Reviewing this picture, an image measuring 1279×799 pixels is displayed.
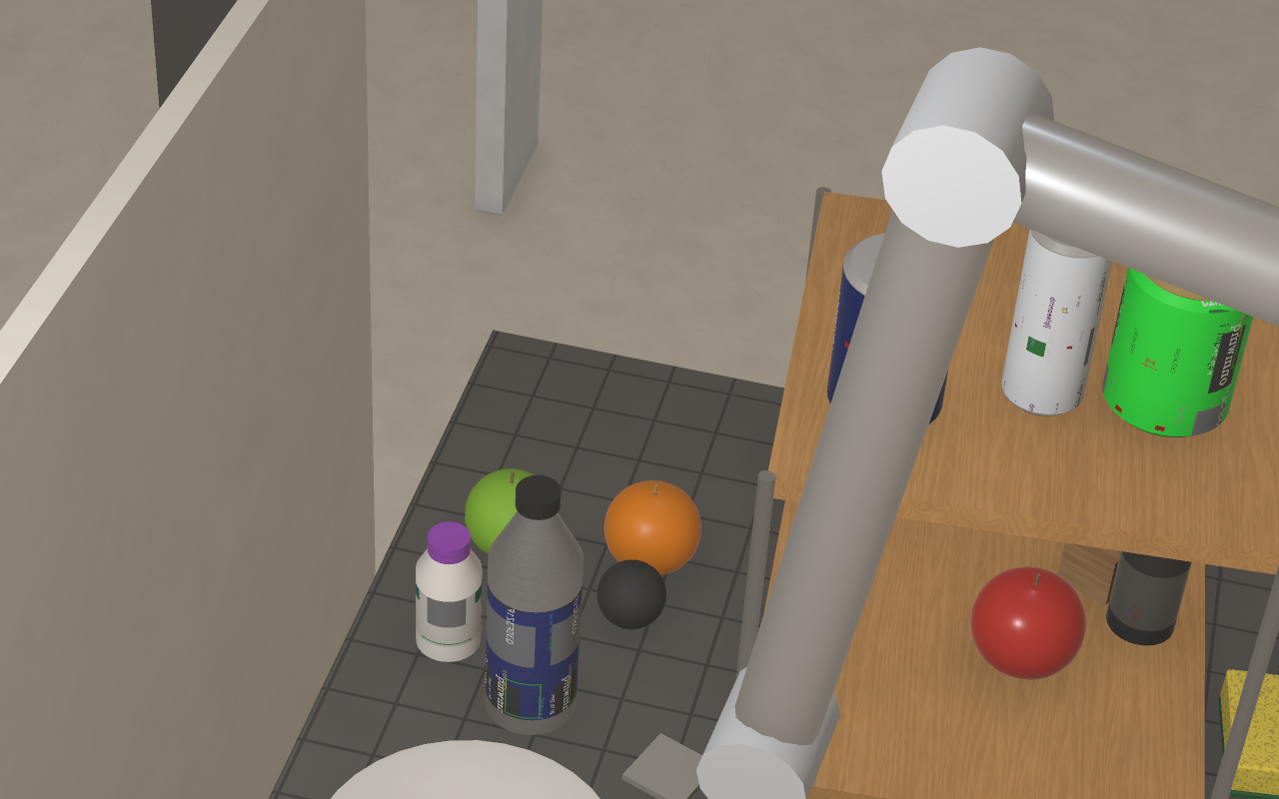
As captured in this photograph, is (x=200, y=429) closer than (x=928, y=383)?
No

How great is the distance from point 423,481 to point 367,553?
0.354 meters

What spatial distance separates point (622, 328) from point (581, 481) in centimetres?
132.6

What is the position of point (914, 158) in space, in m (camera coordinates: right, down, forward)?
(0.132, -0.116, 1.246)

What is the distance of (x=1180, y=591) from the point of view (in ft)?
6.131

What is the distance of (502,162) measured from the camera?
3.454 m

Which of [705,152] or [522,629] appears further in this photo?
[705,152]

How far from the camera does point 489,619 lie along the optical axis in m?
1.775

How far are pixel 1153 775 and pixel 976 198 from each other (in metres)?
0.682

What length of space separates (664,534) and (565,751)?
0.188m

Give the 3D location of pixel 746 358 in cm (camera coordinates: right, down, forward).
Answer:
(13.7, -5.3, 330.8)

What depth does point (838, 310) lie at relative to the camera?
63.44 inches

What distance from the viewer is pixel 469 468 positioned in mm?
2029

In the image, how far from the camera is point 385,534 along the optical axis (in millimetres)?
3023

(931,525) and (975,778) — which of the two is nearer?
(975,778)

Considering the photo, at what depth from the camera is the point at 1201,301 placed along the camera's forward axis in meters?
1.580

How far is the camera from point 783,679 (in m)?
1.508
